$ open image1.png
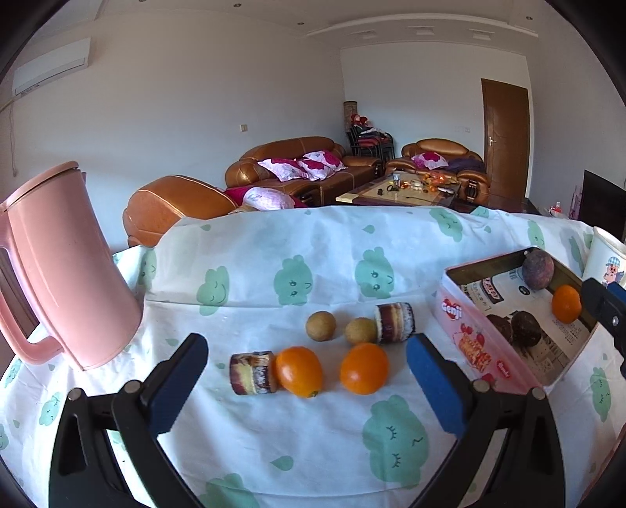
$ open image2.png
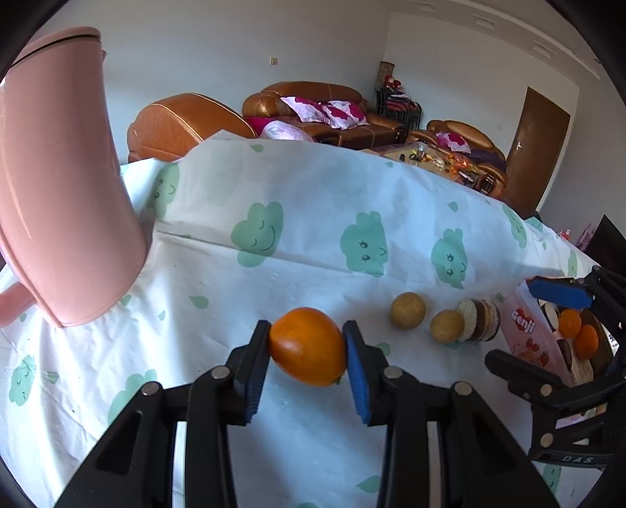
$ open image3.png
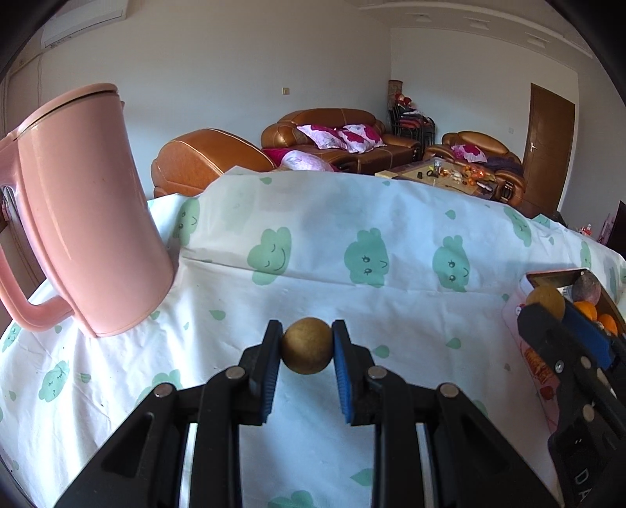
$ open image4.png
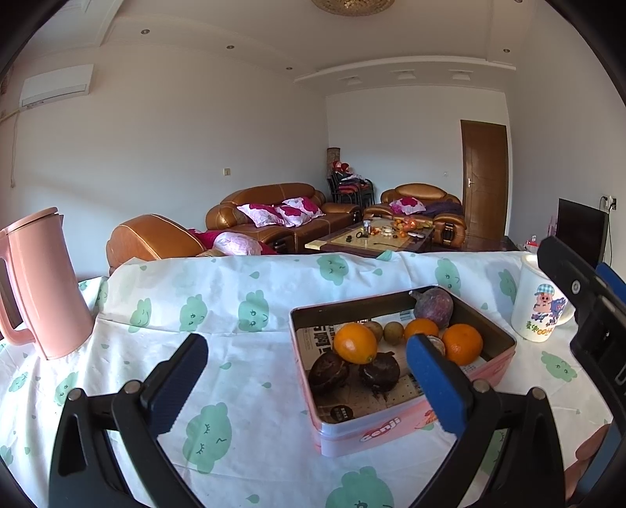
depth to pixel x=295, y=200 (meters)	3.09
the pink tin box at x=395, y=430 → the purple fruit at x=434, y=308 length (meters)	0.15
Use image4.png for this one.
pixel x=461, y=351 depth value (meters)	0.19
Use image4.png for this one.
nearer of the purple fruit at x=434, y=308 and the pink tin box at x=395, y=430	pink tin box
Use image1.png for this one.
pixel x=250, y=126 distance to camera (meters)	2.45
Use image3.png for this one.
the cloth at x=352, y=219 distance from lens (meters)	0.24
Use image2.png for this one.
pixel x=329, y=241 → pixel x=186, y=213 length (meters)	0.14
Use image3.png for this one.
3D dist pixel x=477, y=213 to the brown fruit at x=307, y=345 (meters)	0.24
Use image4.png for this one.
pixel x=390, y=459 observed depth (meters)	0.12
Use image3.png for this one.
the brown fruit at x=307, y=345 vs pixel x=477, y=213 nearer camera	brown fruit at x=307, y=345
